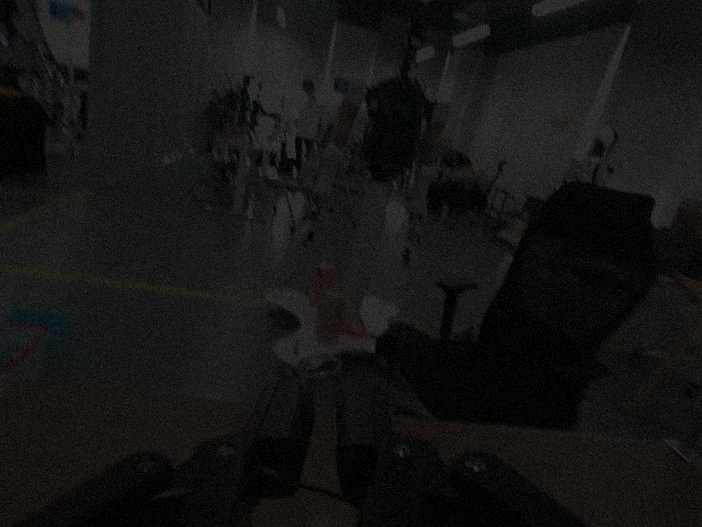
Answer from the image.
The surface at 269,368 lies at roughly 2.06 meters from the camera.
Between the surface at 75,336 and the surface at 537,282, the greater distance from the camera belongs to the surface at 75,336.
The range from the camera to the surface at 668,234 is 2.46 meters.
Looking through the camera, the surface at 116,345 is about 1.97 meters away.
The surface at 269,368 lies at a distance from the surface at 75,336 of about 0.91 meters.
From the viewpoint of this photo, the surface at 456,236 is 6.01 meters away.
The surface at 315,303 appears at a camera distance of 2.41 meters.
